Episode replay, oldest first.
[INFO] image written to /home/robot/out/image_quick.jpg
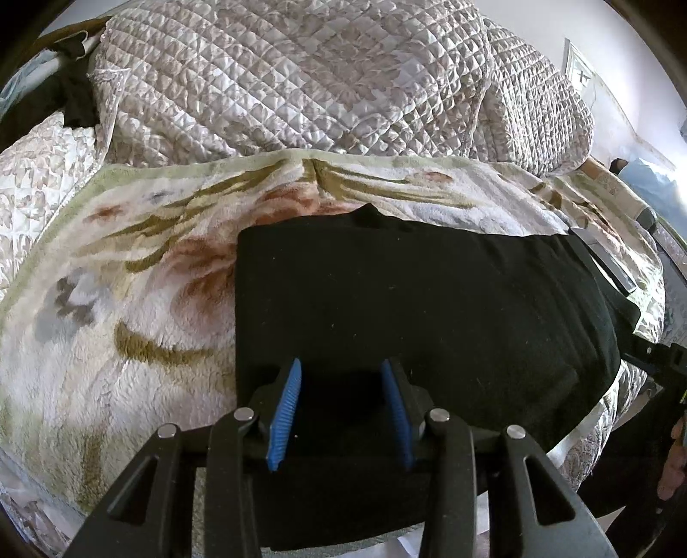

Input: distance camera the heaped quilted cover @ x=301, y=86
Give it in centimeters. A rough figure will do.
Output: About 37 centimetres
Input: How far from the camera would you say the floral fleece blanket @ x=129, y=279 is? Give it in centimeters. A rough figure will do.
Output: About 17 centimetres
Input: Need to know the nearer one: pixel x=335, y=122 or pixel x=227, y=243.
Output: Pixel x=227, y=243
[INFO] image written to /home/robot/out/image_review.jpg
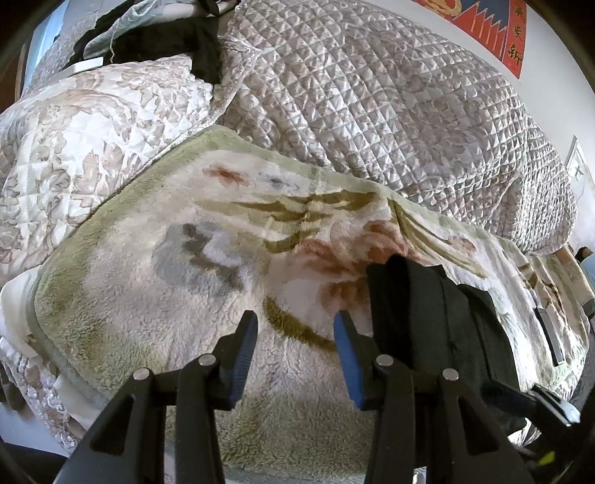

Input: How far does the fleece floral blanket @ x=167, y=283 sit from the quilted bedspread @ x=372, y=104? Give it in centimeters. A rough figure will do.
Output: About 51 centimetres
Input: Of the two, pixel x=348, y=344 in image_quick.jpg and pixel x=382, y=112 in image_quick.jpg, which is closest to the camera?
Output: Pixel x=348, y=344 in image_quick.jpg
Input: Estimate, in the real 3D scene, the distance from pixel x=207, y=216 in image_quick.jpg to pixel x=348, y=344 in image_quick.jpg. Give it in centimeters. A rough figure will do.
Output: About 21 centimetres
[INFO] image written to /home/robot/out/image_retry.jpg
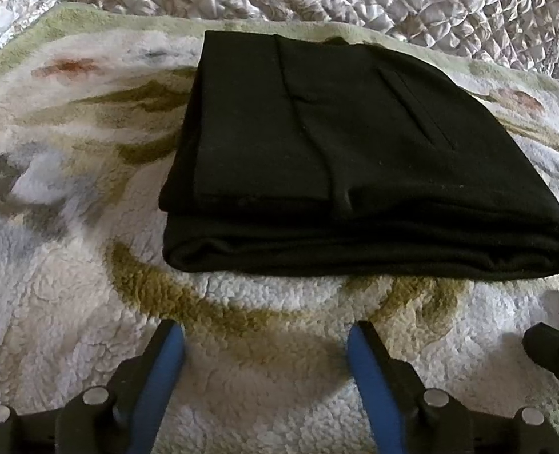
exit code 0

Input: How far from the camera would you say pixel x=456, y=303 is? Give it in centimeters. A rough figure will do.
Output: About 13 centimetres
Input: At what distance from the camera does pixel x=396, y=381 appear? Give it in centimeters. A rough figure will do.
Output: About 8 centimetres
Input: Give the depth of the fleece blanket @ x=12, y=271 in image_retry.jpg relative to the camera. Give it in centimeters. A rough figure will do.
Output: About 11 centimetres
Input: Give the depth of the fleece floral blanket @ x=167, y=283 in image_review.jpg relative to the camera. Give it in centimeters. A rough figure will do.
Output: About 16 centimetres
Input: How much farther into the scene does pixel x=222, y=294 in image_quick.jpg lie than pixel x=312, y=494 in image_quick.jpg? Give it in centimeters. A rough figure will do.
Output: About 8 centimetres
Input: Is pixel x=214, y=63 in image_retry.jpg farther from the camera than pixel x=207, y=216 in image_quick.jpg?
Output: No
